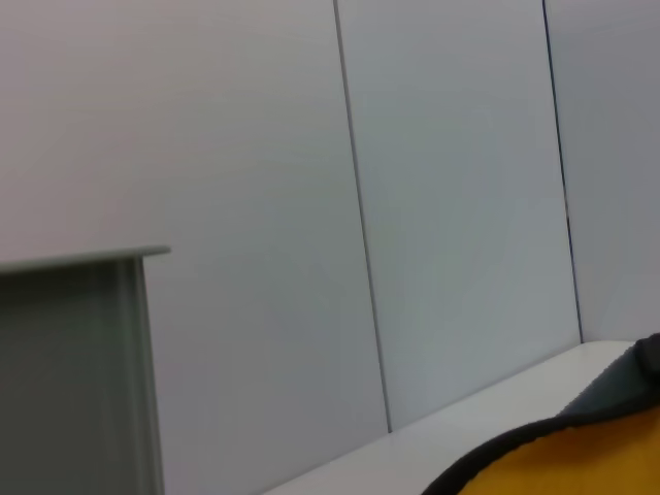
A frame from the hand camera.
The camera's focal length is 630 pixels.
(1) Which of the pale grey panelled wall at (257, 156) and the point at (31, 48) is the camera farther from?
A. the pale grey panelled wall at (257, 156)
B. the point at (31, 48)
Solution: A
